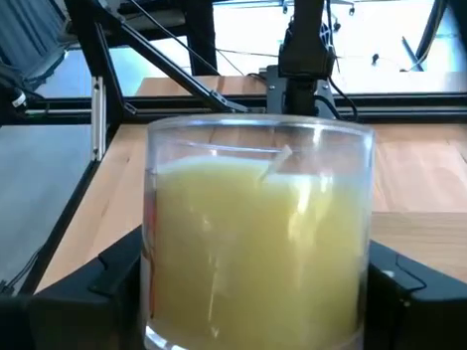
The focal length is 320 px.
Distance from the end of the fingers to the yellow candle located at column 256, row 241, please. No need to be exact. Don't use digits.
Fifty-three millimetres.
